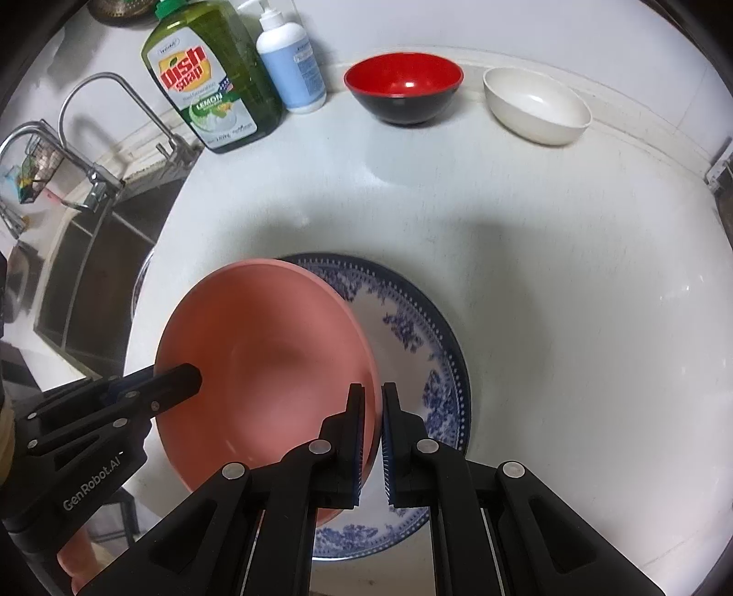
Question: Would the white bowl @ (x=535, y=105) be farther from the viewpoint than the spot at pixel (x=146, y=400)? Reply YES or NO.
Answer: YES

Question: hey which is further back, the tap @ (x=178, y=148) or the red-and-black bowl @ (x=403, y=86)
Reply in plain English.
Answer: Ranking the tap @ (x=178, y=148) and the red-and-black bowl @ (x=403, y=86) by depth, the farther comes out as the tap.

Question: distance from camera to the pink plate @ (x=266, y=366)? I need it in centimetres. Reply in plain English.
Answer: In camera coordinates, the pink plate @ (x=266, y=366) has a depth of 15.7 centimetres.

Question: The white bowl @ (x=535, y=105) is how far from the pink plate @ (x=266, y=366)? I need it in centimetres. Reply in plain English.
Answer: The distance from the pink plate @ (x=266, y=366) to the white bowl @ (x=535, y=105) is 39.6 centimetres.

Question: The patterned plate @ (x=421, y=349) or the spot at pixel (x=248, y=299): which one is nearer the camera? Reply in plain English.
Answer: Measured from the camera, the closer of the patterned plate @ (x=421, y=349) and the spot at pixel (x=248, y=299) is the spot at pixel (x=248, y=299).

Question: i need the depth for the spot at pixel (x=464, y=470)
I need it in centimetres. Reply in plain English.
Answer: Seen from the camera, the spot at pixel (x=464, y=470) lies at a depth of 6.5 centimetres.

